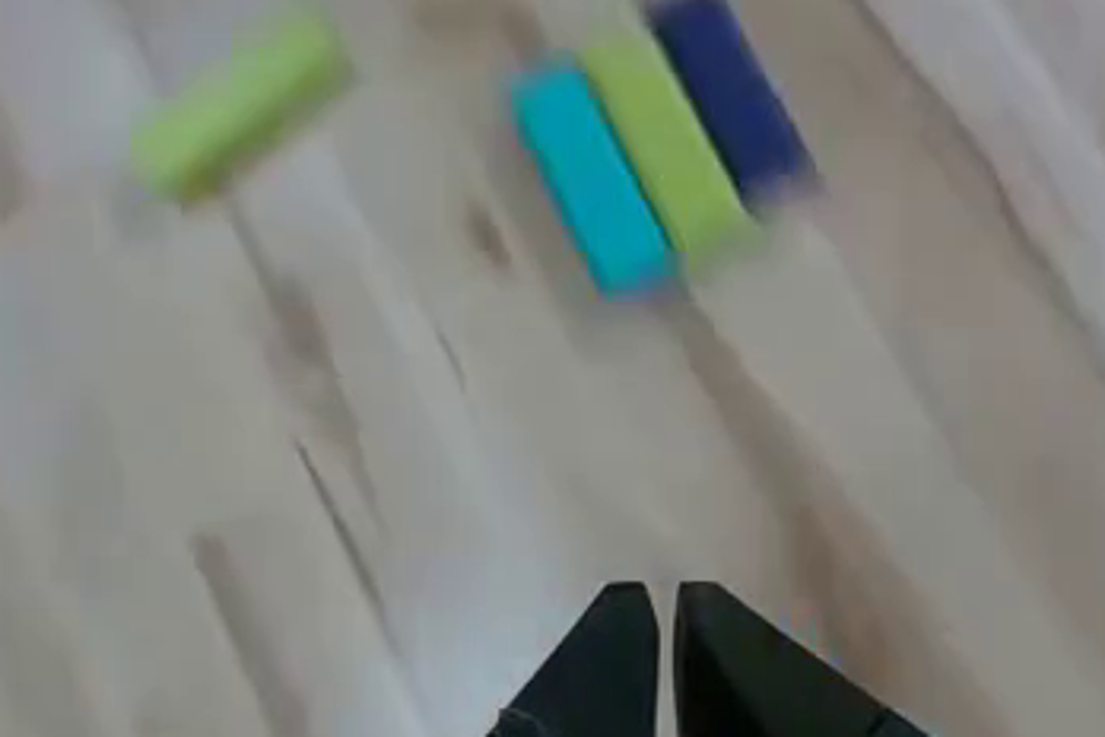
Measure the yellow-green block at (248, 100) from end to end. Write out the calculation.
Real span ≈ 7.8 cm
Edges: (143, 182), (334, 34)
Span in pixels = sqrt((334 - 143)^2 + (182 - 34)^2) = 242 px
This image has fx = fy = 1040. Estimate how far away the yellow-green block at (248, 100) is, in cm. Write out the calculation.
Distance from the camera = focal length * real span / span in pixels = 1040 * 7.8 / 242 = 33.5 cm
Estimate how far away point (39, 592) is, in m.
0.324
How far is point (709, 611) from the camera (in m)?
0.096
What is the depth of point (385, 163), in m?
0.339
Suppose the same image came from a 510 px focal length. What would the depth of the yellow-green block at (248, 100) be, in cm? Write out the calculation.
Distance from the camera = focal length * real span / span in pixels = 510 * 7.8 / 242 = 16.4 cm
